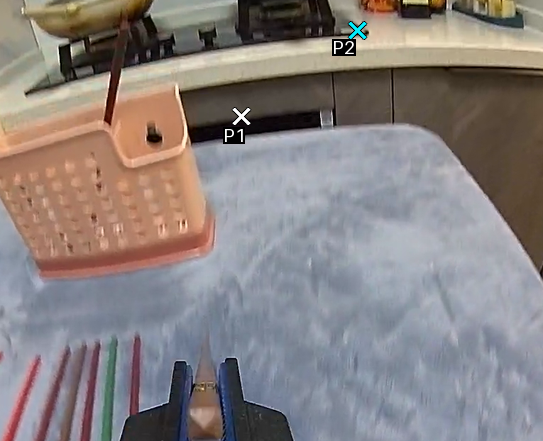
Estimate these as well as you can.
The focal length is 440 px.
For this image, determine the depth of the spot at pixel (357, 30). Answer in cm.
Roughly 84.3 cm.
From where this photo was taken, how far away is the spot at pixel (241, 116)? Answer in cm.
Roughly 83.5 cm.
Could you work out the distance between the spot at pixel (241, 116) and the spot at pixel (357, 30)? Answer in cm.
Roughly 30.8 cm.
